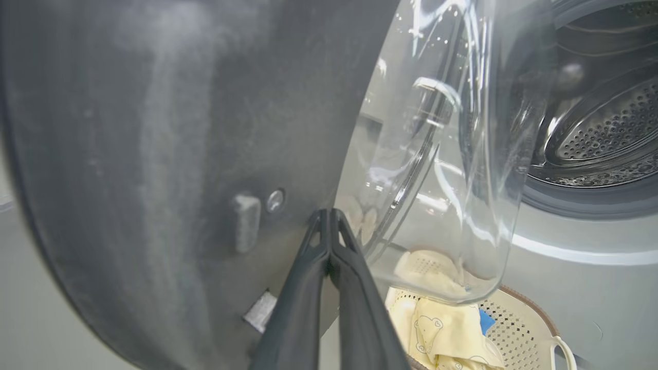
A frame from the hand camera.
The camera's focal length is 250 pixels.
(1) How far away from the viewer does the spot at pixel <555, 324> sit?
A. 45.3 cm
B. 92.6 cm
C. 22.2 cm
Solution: A
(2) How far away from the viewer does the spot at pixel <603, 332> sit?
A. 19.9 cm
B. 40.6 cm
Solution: B
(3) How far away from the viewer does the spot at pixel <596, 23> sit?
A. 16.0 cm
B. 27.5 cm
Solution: B
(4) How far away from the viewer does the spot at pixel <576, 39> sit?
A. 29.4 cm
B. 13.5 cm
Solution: A
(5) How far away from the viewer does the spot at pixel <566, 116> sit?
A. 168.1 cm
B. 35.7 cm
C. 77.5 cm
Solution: B
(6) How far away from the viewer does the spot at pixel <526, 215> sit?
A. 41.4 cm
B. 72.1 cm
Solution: A
